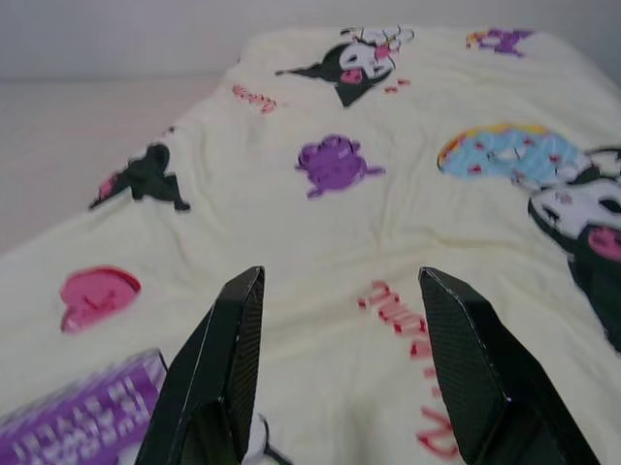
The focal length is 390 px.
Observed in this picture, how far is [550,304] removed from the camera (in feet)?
0.945

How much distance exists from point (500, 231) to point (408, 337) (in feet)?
0.476

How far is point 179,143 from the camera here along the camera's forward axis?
564 mm

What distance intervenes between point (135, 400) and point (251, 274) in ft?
0.732

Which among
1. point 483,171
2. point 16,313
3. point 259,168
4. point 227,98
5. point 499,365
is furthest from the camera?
point 227,98

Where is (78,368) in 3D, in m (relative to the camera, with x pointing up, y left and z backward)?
(-0.106, 0.177, -0.303)

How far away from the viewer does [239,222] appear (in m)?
0.432

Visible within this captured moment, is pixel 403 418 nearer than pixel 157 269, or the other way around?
pixel 403 418

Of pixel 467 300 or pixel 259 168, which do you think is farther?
pixel 259 168

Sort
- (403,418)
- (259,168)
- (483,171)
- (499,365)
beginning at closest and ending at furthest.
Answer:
(499,365) < (403,418) < (483,171) < (259,168)

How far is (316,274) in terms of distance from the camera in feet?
1.159

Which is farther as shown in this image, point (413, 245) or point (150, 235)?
point (150, 235)

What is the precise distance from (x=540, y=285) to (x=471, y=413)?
0.268 meters

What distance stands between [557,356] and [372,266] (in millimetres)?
150

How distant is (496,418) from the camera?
68mm

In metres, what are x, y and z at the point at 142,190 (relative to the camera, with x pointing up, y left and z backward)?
(0.049, 0.206, -0.488)

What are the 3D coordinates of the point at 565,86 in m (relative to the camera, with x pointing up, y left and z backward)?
(0.185, -0.329, -0.505)

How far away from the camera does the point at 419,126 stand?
0.519 meters

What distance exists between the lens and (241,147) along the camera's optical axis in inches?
21.70

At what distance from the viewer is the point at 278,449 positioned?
229 mm

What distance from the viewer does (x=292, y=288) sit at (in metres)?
0.344

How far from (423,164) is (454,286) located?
15.09 inches

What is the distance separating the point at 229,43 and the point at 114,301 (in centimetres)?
73.1
